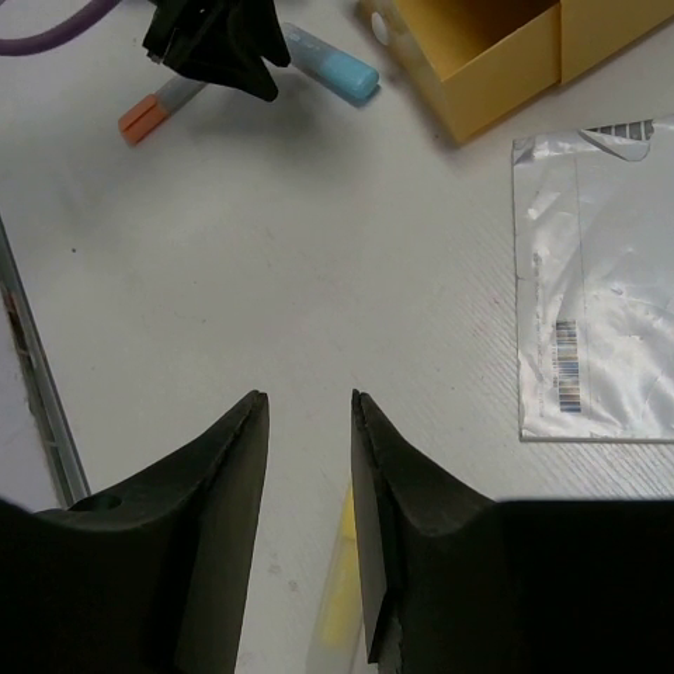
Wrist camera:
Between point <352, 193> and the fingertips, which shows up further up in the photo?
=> point <352, 193>
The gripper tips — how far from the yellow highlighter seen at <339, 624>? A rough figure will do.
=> around 0.19 m
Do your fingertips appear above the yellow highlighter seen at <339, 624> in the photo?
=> yes
